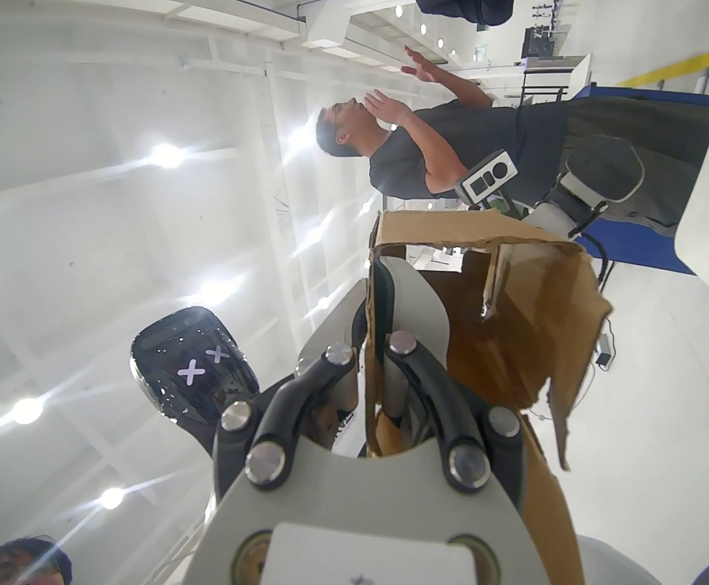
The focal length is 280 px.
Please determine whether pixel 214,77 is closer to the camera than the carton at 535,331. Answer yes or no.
No
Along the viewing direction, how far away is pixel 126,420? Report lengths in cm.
321.6 centimetres
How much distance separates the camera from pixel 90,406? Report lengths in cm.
294.8 centimetres
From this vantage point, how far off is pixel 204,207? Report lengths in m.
3.437 metres
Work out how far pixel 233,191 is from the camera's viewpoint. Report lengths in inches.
143.5 inches
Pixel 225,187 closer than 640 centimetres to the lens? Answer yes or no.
Yes
